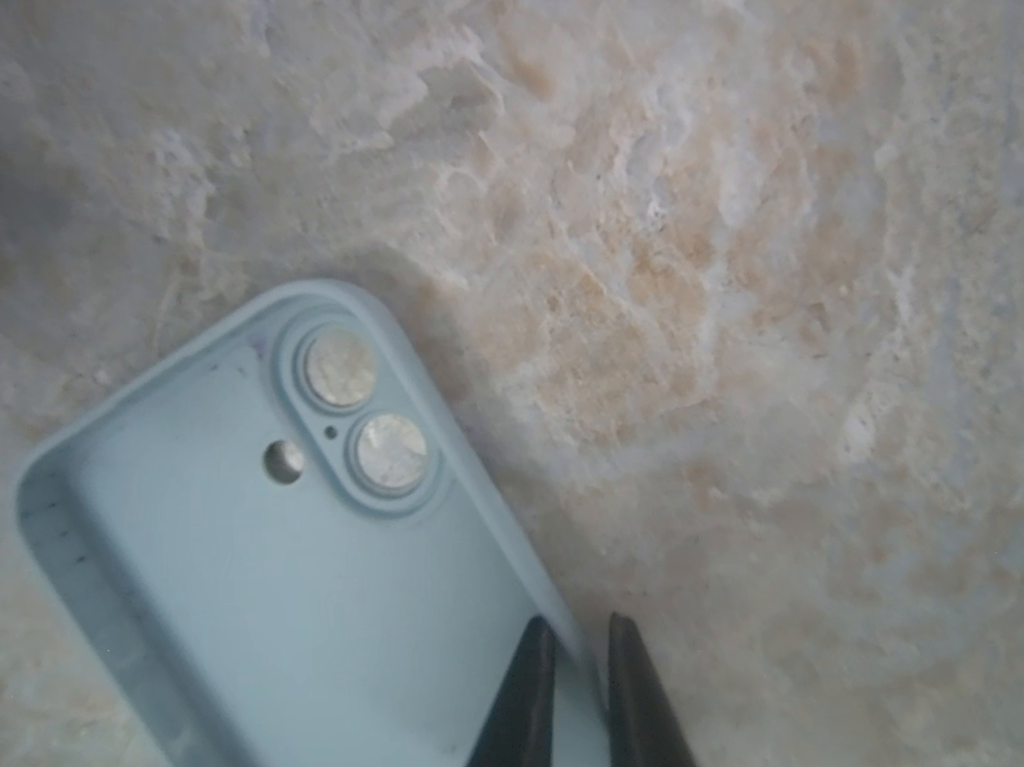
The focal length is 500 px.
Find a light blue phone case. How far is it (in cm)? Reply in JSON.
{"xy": [303, 620], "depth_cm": 9.9}
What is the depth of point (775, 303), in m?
0.10
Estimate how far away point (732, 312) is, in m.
0.10
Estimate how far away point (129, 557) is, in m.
0.10
